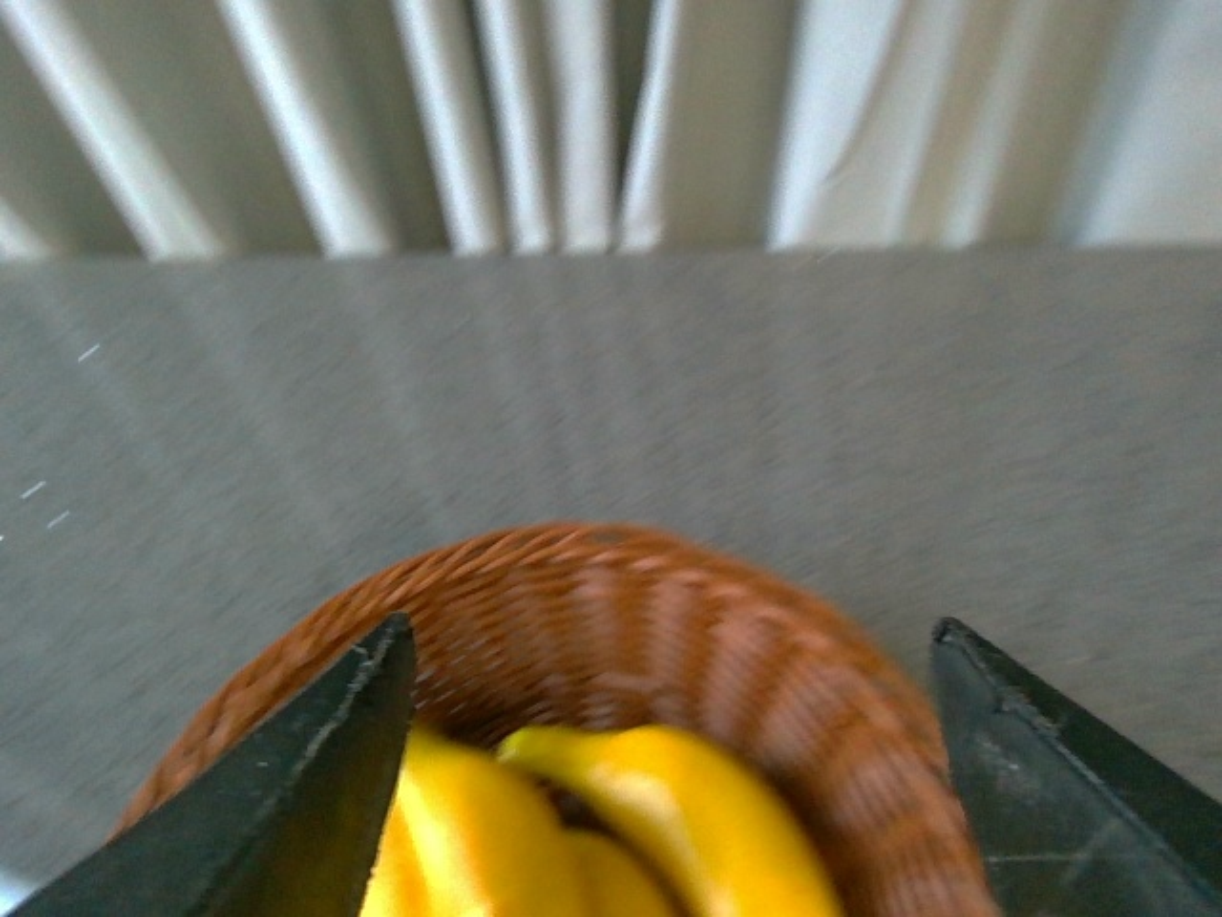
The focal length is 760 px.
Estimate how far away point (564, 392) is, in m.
0.444
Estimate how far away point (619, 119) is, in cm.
45.0
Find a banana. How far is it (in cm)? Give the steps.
Position in the image: (722, 839)
Opposite edges: (647, 858), (730, 755)
Size in pixels = sqrt((730 - 647)^2 + (858 - 755)^2) = 132 px
Actual size: about 4.0 cm
Distance from the camera = focal length * actual size / size in pixels = 760 * 4.0 / 132 = 23.0 cm
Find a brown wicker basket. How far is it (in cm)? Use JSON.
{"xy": [583, 625], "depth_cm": 27.4}
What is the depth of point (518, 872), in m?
0.186
